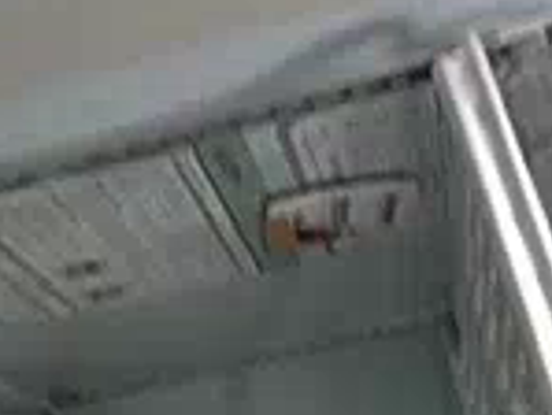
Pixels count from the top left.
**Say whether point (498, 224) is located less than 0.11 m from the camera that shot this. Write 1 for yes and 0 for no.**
0

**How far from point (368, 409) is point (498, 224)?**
0.352 m

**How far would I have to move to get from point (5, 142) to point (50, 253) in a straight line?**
0.093 m

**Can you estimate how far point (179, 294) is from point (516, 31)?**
0.232 m

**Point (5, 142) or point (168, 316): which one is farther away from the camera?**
Point (168, 316)

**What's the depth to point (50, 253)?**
0.367 m

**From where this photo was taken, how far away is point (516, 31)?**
0.273 m

